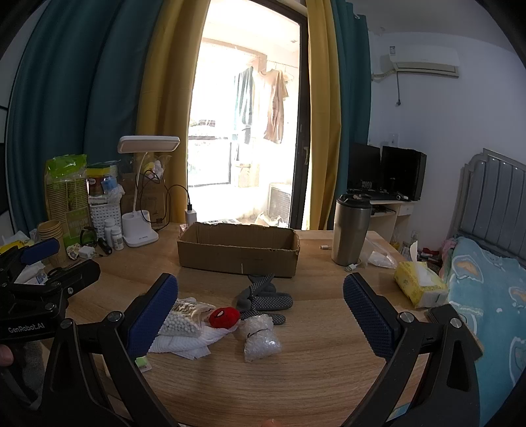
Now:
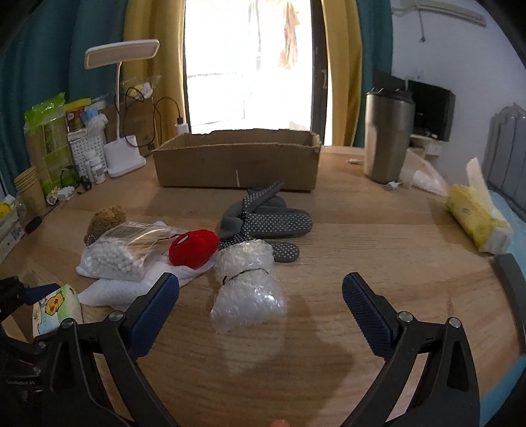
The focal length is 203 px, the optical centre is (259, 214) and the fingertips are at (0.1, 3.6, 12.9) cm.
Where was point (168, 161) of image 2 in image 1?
[190, 250]
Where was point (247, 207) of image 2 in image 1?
[253, 293]
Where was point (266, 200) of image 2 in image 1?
[264, 288]
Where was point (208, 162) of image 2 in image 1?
[221, 256]
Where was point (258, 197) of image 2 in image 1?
[259, 286]
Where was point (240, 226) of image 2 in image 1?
[250, 305]
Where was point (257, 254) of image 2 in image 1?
[265, 322]
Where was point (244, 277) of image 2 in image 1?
[260, 333]
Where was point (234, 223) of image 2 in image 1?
[246, 303]
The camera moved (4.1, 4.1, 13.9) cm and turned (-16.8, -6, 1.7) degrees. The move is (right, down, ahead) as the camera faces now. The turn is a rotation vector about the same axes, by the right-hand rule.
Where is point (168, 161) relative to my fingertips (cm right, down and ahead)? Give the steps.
Match in image 1: (190, 250)
Lens distortion: too large to triangulate
Depth by eye ~ 28.4 cm
Right of the camera ~ -14.2 cm
Down from the camera ~ -8.3 cm
From the fingertips = (right, down, depth) - fingertips = (-14.2, -8.3, 28.4) - (0.1, 3.6, 12.9) = (-14.3, -11.9, 15.5) cm
If I closed now, would that point be between the fingertips? no
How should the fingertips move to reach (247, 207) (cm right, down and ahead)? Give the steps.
Match in image 1: (253, 293)
Lens distortion: small
Corrected for the turn = (253, 293) rotated by (16.8, 6, -1.7) degrees = (275, 230)
Shift in x = 275 - 247 = 28 px
Pixels from centre = 275 - 259 = 16 px
Depth = (focal length * move right - pixels from centre * move ahead) / shift = (203 * 4.1 - 16 * 13.9) / 28 = (832.3 - 222.4) / 28 = 609.9 / 28 = 21.8 cm
Right of the camera = (x - centre x) * depth / focal length = (247 - 259) * 21.8 / 203 = -1.3 cm
Down from the camera = (y - centre y) * depth / focal length = (207 - 214) * 21.8 / 203 = -0.8 cm
From the fingertips = (right, down, depth) - fingertips = (-1.3, -0.8, 21.8) - (0.1, 3.6, 12.9) = (-1.4, -4.4, 8.9) cm
If I closed now, would that point be between the fingertips? no
